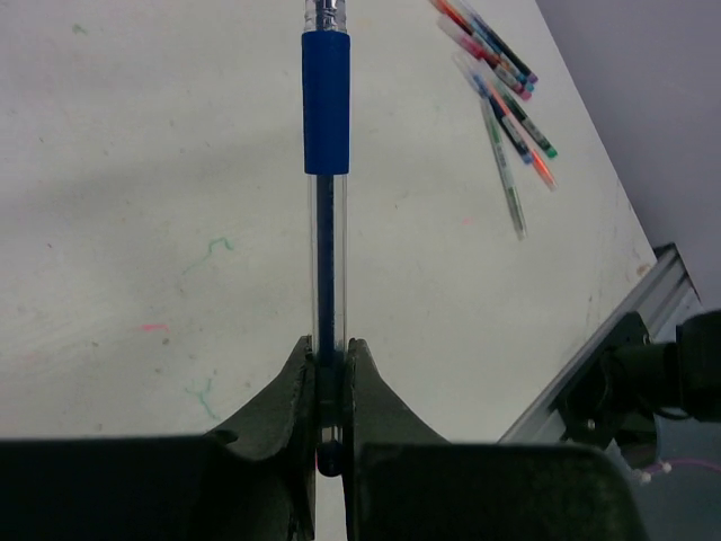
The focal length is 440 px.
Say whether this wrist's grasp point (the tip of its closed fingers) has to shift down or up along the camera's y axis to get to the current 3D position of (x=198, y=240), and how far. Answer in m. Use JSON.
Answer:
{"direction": "up", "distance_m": 0.044}

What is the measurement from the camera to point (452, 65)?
0.452 meters

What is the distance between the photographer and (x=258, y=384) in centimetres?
26.0

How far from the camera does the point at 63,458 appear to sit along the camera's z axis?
33 mm

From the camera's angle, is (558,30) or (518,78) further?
(558,30)

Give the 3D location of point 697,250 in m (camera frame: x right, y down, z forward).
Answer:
(0.473, -0.033, 0.622)

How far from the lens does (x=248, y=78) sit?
0.309 meters

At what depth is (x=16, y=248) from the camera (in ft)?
0.692

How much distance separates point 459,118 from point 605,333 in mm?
282

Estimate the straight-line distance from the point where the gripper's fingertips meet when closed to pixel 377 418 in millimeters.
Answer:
66

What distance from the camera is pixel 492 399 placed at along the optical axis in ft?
1.202

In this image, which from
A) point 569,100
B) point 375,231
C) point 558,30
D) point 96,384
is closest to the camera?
point 96,384

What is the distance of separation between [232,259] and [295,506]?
0.207m

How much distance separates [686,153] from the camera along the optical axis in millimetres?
586

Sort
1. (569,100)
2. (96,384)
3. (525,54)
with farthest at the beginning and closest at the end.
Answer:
(569,100) → (525,54) → (96,384)

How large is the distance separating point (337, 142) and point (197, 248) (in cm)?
19.5

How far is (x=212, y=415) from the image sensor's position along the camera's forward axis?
0.242 m

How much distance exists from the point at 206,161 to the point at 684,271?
0.682 m

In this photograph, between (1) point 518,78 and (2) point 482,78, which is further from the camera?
(1) point 518,78

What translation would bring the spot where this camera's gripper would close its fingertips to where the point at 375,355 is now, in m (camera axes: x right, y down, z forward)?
(0.014, 0.033, 0.164)

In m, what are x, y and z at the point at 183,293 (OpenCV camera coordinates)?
(-0.105, 0.011, 0.249)

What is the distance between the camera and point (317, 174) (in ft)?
0.301

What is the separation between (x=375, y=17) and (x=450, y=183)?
168 mm

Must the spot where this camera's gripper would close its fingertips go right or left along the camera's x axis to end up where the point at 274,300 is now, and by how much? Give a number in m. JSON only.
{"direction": "left", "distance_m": 0.051}

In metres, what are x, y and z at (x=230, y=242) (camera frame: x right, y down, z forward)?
(-0.085, -0.019, 0.272)

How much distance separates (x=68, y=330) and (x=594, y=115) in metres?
0.695
